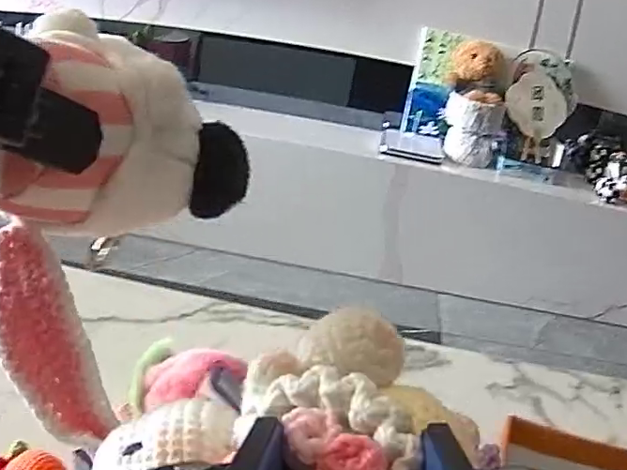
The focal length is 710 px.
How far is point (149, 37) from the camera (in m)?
1.756
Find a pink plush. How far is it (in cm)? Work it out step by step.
Position in the image: (176, 378)
Edge pixels: (144, 391), (233, 356)
Size in pixels = sqrt((233 - 144)^2 + (391 - 356)^2) = 96 px
Physical size: about 6.3 cm
Depth = focal length * physical size / size in pixels = 710 * 6.3 / 96 = 46.6 cm
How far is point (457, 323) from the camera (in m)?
1.582
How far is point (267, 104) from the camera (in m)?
1.811
